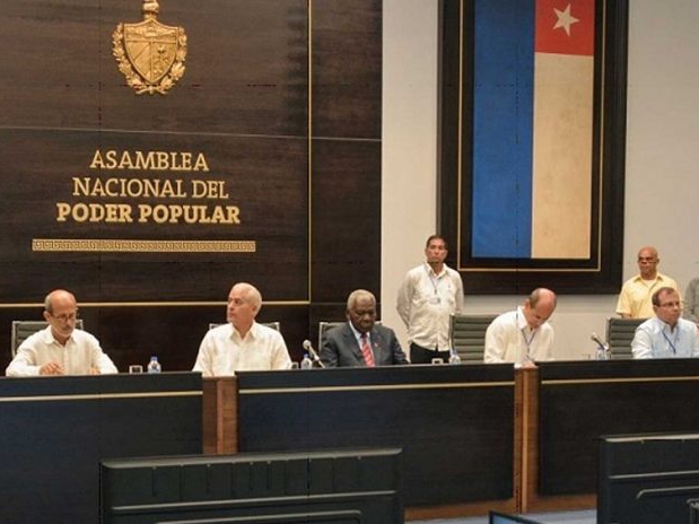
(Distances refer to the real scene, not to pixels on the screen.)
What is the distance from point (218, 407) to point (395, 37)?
14.0 ft

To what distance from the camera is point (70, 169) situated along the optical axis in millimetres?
6967

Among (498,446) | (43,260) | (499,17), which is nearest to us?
(498,446)

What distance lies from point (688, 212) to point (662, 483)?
7736 millimetres

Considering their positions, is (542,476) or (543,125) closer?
(542,476)

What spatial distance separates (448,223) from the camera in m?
8.01

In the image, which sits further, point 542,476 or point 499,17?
point 499,17

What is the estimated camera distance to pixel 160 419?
423cm

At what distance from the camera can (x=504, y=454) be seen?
15.7 feet

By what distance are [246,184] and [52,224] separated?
139 centimetres

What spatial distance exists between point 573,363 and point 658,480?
11.3 feet

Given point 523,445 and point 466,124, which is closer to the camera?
point 523,445

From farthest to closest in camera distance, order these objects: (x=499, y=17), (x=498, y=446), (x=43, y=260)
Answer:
(x=499, y=17), (x=43, y=260), (x=498, y=446)

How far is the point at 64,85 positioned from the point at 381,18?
2381 millimetres

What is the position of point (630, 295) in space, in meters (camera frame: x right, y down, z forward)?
(2.03, 0.24, 7.48)

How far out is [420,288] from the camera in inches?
285

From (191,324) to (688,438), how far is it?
6036mm

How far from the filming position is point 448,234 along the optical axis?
8.02 m

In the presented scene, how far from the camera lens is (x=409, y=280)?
7.26m

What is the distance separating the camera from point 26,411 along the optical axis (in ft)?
13.3

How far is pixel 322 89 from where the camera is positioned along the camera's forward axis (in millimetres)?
7533

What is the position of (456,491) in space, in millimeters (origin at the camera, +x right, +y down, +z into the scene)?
(489, 1047, 4699)

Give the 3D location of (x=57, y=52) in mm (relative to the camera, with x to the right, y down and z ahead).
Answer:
(-1953, -1399, 6849)
